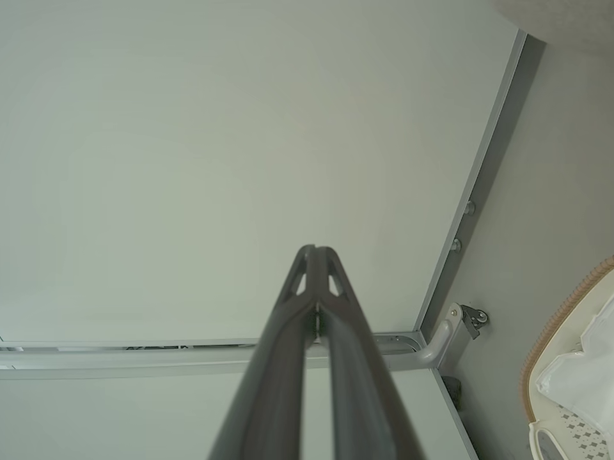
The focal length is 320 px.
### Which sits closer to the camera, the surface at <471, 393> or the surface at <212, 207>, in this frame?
surface at <212, 207>

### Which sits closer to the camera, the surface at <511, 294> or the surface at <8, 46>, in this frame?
surface at <8, 46>

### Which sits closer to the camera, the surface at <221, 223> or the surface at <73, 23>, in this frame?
surface at <73, 23>

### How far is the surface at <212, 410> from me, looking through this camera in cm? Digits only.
69.0

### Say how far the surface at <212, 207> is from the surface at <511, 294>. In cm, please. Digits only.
65.9

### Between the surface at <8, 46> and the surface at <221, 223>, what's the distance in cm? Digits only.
45.7

